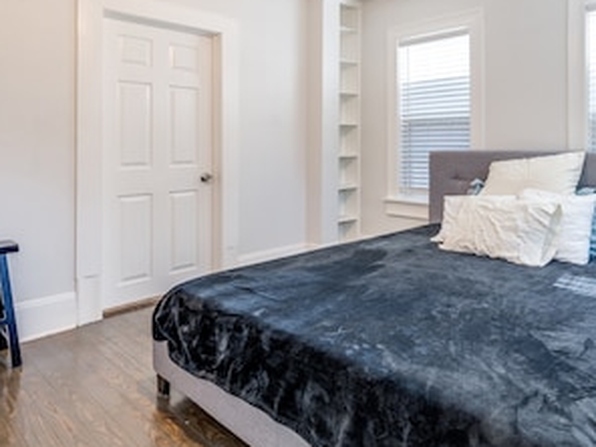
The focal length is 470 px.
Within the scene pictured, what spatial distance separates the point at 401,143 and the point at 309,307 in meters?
2.59

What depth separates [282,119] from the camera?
13.8 feet

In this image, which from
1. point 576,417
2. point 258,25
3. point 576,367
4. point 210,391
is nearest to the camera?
point 576,417

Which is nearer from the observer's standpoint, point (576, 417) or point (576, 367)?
point (576, 417)

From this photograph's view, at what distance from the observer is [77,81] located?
3.28 meters

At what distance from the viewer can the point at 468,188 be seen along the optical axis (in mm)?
3225

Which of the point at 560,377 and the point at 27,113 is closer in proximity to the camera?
the point at 560,377

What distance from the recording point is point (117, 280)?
3.77 meters

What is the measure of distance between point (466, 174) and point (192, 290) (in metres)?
2.02

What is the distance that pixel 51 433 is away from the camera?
91.3 inches

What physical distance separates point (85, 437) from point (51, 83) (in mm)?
2036

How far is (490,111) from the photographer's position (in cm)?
321

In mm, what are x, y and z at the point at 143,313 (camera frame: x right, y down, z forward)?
(-932, 545, 3692)

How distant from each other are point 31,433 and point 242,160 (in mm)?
2229

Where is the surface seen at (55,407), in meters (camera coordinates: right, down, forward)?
(-0.95, 0.74, 2.53)

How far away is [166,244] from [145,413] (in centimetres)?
173

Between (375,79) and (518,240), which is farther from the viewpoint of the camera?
(375,79)

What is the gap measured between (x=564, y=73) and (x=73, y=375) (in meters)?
3.27

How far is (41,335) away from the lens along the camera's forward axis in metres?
3.40

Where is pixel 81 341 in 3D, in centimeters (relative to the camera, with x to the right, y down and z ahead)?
(-114, 62, 328)

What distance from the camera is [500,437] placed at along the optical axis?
1.01 meters

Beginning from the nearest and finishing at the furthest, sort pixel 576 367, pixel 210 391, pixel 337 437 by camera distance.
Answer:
pixel 576 367, pixel 337 437, pixel 210 391

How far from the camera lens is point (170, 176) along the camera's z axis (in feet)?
12.6
